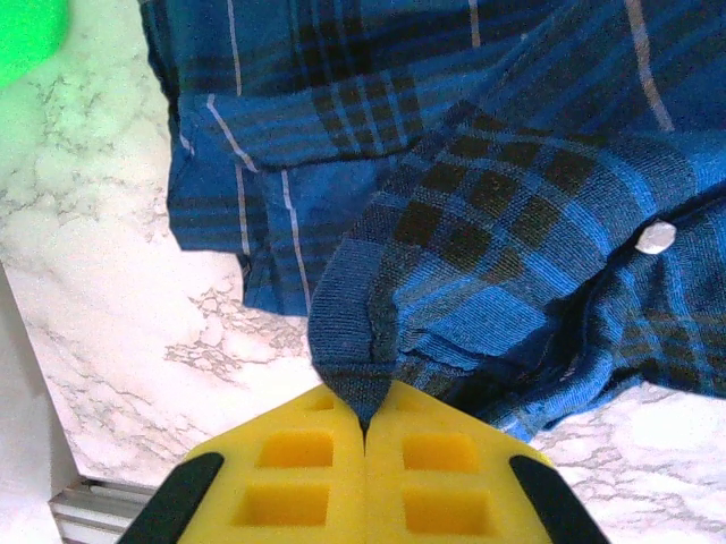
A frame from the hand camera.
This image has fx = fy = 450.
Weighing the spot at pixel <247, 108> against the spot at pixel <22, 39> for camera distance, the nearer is the spot at pixel <247, 108>.
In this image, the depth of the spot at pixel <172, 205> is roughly 22.2 cm.
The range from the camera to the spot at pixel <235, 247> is 23.1 cm.
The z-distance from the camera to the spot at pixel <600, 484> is 20.7 cm.
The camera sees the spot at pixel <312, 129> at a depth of 18.6 cm.
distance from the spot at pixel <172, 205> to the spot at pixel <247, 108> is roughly 7.0 cm
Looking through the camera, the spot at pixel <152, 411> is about 33.2 cm away.
